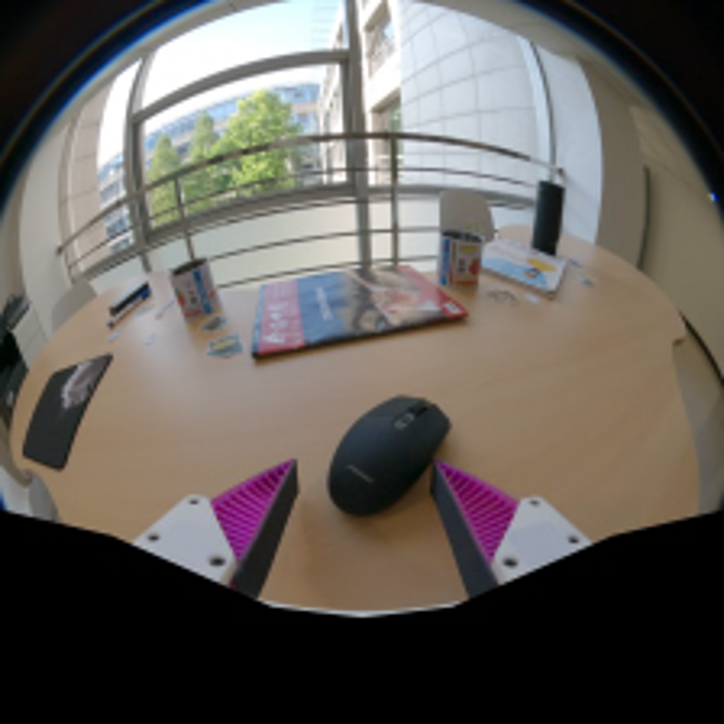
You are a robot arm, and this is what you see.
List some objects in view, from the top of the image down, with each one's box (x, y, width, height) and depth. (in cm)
1. black cylindrical speaker: [530, 181, 36, 74]; 51.6 cm
2. white chair: [440, 191, 55, 51]; 124.7 cm
3. magazine: [482, 239, 84, 58]; 52.9 cm
4. printed paper cup: [171, 259, 49, 58]; 37.1 cm
5. magazine: [252, 265, 217, 94]; 38.8 cm
6. black computer mouse: [330, 398, 119, 119]; 17.8 cm

